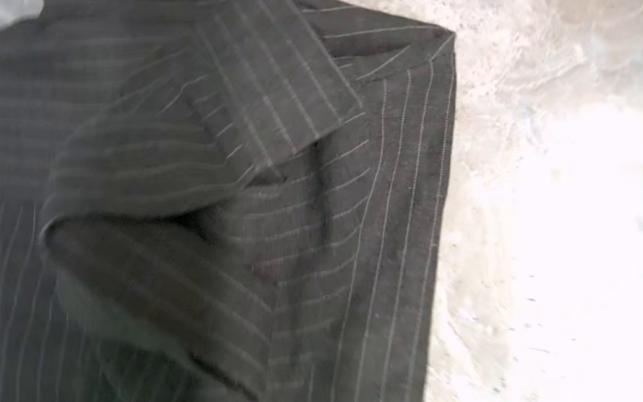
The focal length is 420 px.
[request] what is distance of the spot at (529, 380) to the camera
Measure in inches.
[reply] 7.8 inches
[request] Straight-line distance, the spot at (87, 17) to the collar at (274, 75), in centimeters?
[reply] 14.0 centimeters
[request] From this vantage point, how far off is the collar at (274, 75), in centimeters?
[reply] 18.5 centimeters
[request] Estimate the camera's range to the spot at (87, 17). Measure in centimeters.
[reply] 24.1 centimeters
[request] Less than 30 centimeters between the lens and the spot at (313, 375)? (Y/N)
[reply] Y
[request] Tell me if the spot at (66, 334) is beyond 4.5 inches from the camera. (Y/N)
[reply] Y
